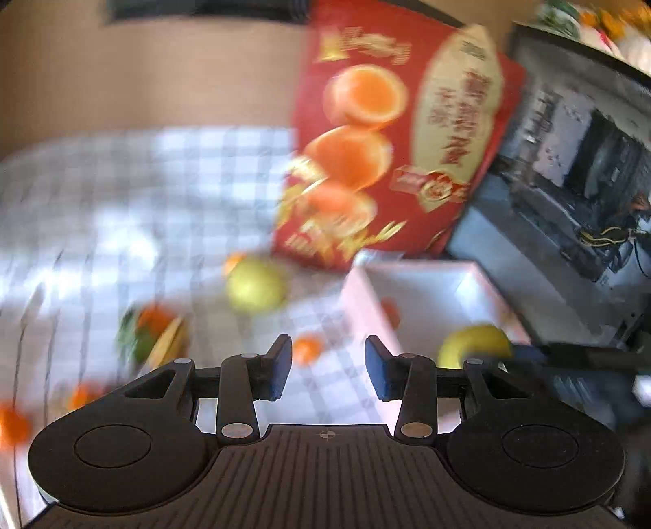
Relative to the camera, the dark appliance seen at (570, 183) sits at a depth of 294 mm.
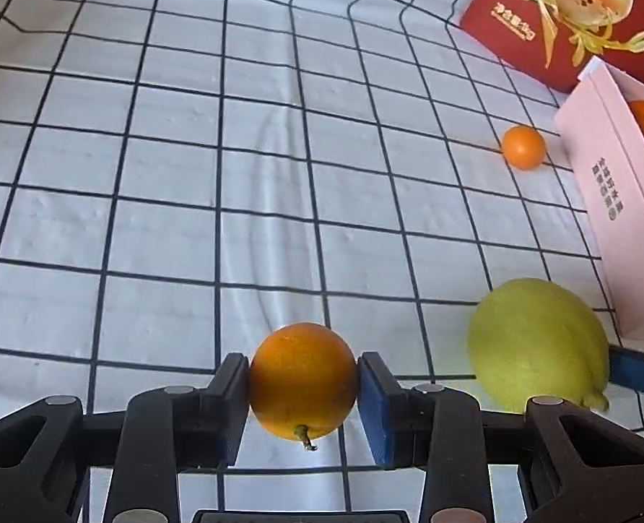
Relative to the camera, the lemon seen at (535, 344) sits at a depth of 204 mm.
